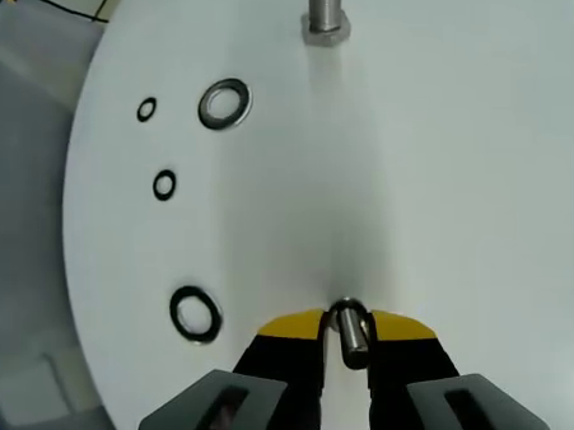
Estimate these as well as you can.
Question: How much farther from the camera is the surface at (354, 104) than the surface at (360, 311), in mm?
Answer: 20 millimeters

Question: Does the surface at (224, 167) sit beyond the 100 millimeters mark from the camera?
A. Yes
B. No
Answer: A. Yes

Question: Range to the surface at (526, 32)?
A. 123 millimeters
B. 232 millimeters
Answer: A. 123 millimeters

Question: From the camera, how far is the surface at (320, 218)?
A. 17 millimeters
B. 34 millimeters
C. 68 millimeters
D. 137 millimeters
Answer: D. 137 millimeters

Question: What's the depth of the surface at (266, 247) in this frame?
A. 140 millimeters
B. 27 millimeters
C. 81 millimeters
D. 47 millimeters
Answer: A. 140 millimeters

